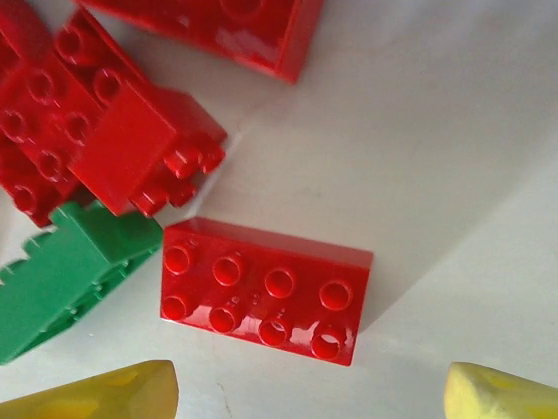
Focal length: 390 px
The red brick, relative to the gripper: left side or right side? Left, no doubt.
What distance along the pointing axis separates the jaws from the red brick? Roughly 27 millimeters ahead of the tips.
